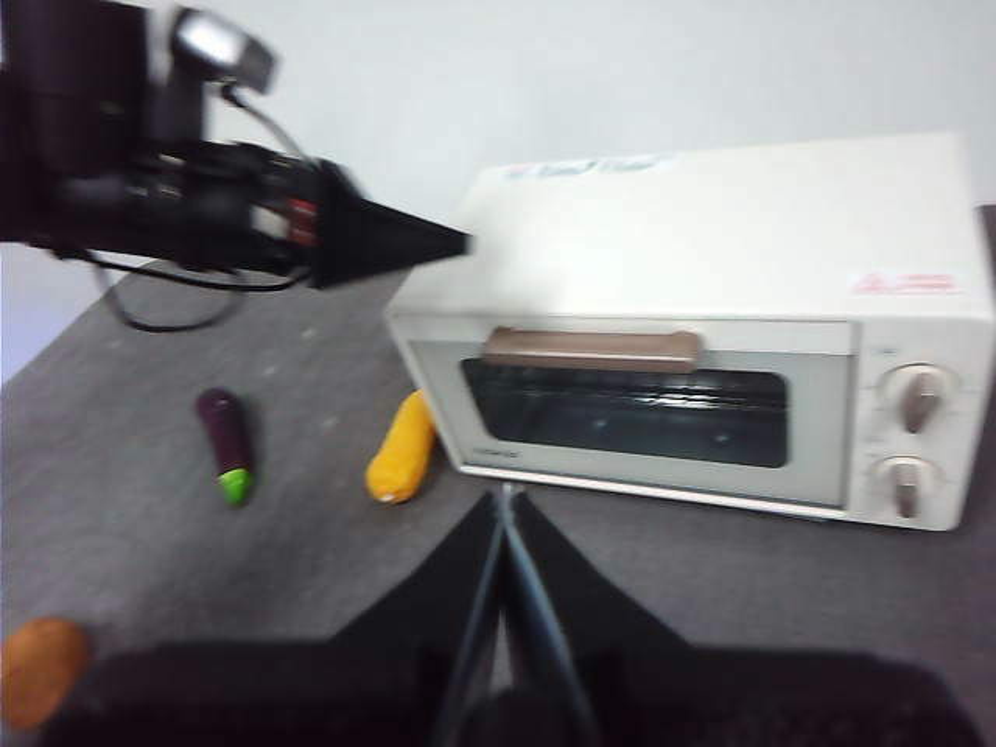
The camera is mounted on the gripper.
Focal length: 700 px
Can I get the width of the eggplant at column 227, row 439?

3.6 cm

what depth is the oven at column 701, row 335 at

40.7 cm

